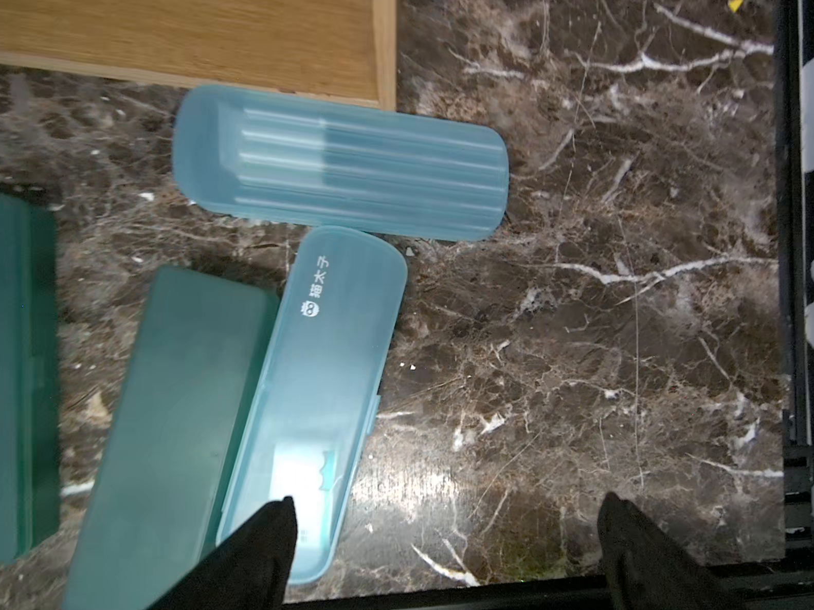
offset from gripper axis to the outer blue pencil case located at [275, 157] - 11.0 cm left / 7.3 cm up
the green case located at [193, 373] left/right from fingers - 15.3 cm left
